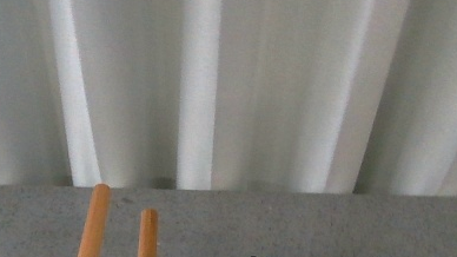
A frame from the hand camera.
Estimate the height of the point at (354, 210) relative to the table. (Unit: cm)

0.0 cm

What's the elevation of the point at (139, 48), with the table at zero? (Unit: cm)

19.5 cm

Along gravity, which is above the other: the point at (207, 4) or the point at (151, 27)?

the point at (207, 4)

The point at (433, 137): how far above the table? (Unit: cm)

9.7 cm

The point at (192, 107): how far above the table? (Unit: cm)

13.1 cm

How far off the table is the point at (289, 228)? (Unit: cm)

0.0 cm

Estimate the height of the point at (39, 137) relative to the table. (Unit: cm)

6.1 cm

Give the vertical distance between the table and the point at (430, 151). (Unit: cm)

7.5 cm

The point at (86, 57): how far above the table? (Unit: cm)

19.5 cm

